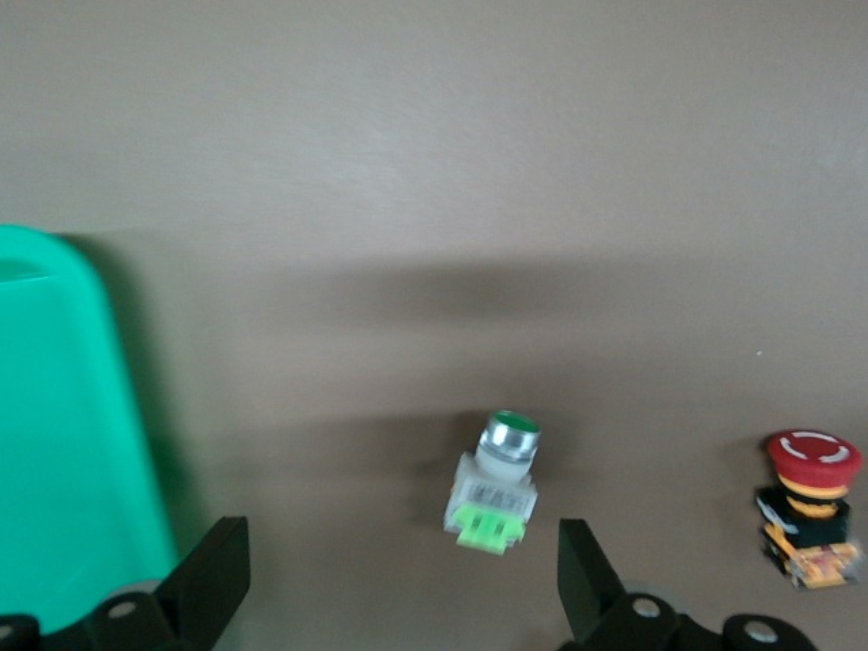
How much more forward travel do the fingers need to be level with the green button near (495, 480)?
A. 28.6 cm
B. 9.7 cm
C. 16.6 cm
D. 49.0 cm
B. 9.7 cm
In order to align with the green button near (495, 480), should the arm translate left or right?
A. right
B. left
A. right
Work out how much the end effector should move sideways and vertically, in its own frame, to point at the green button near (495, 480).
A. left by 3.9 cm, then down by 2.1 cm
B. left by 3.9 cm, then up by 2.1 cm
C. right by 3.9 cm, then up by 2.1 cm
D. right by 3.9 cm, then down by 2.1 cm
D. right by 3.9 cm, then down by 2.1 cm
